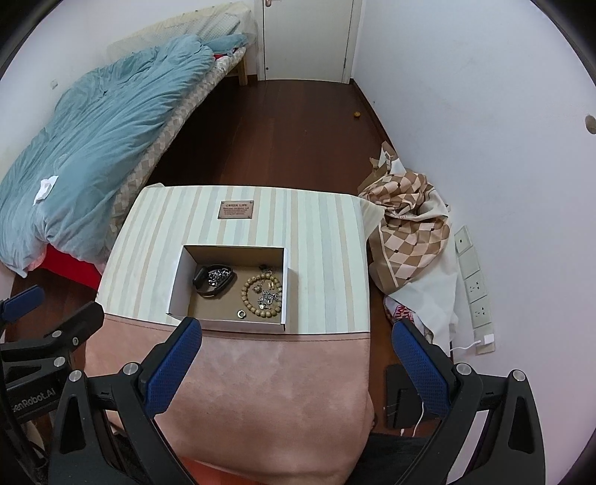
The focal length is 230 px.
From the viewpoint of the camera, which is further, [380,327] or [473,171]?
[380,327]

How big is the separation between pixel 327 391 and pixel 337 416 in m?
0.049

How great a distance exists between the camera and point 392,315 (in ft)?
2.313

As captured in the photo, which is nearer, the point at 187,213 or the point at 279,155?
the point at 187,213

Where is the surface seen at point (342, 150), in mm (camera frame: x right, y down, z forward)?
(285, -634, 1290)

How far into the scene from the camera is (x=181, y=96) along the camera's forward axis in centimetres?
69.7

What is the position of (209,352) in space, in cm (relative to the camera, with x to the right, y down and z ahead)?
(-14.5, 16.5, 33.9)

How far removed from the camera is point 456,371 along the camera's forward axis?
0.063 meters

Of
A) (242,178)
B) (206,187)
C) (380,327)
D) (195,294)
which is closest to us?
(195,294)

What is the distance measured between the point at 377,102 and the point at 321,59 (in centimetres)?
90.2

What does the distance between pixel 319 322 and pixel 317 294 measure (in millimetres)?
50

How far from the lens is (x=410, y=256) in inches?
28.06

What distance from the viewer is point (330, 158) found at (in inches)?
49.09

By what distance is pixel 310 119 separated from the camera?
4.753 feet

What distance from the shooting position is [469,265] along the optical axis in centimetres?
62.4

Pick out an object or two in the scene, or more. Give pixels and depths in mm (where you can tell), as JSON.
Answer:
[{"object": "shallow white cardboard box", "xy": [178, 284], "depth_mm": 334}, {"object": "table", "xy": [328, 261], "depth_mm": 426}, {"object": "blue duvet", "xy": [93, 149]}, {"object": "silver chain", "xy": [213, 280]}, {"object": "small brown plaque", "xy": [237, 209], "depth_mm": 476}, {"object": "wooden bead bracelet", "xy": [261, 295]}]

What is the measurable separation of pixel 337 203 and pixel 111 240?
0.590m

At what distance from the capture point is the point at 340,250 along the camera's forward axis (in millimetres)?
438
